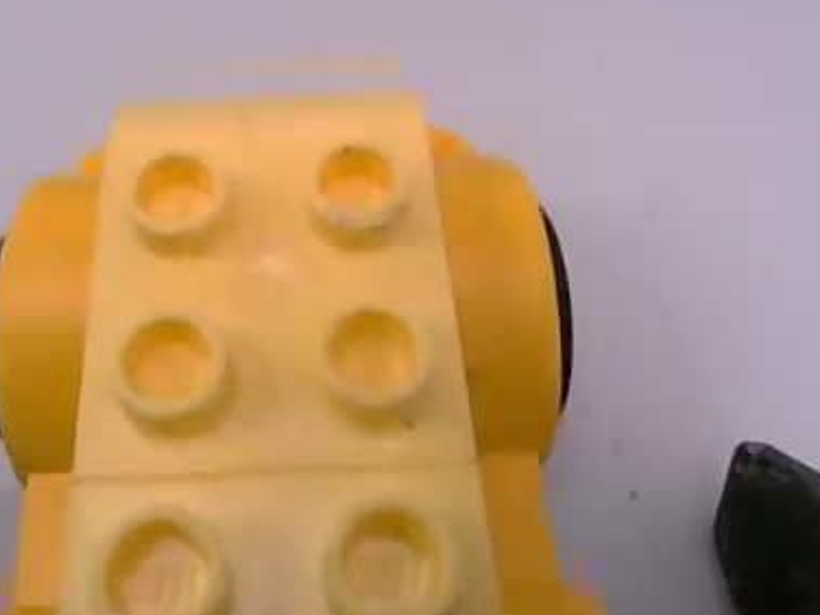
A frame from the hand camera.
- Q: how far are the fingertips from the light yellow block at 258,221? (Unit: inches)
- 1.4 in
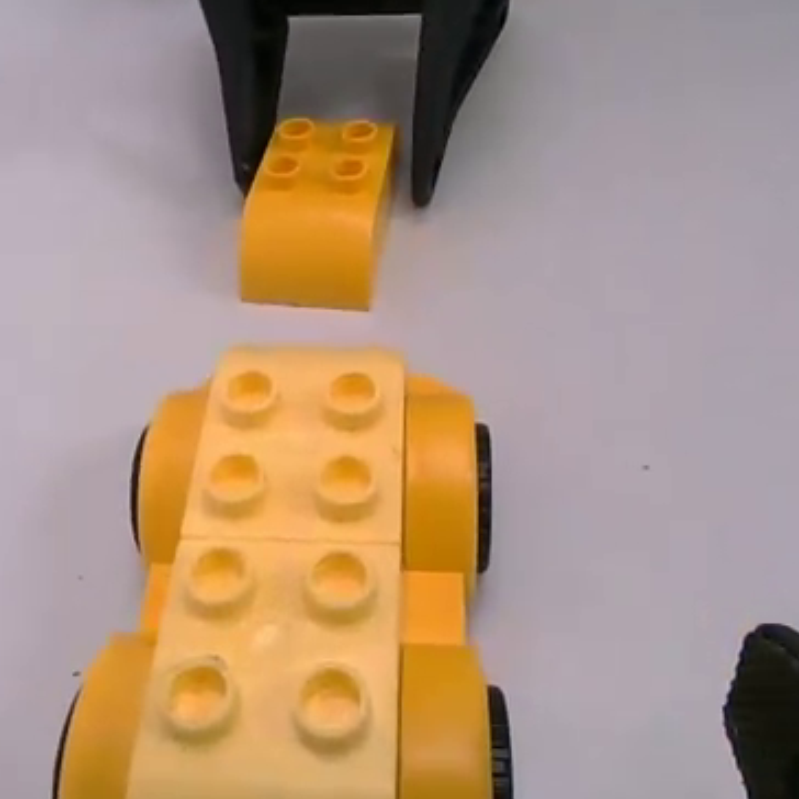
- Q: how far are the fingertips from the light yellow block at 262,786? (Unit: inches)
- 0.7 in
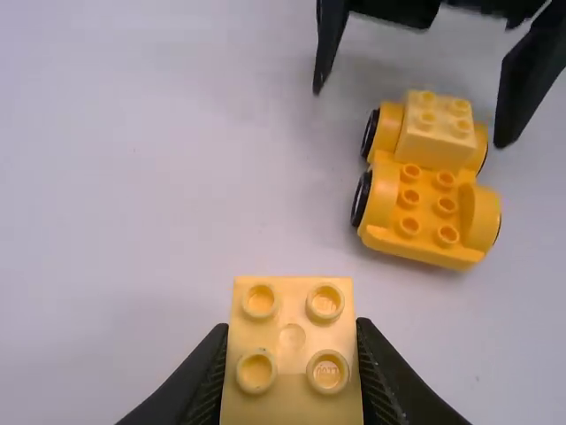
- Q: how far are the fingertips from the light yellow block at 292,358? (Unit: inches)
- 0.6 in
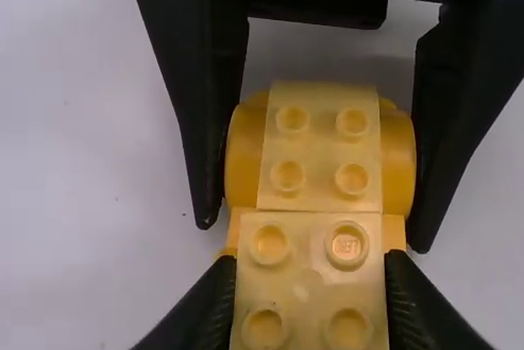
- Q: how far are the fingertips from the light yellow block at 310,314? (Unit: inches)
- 0.6 in
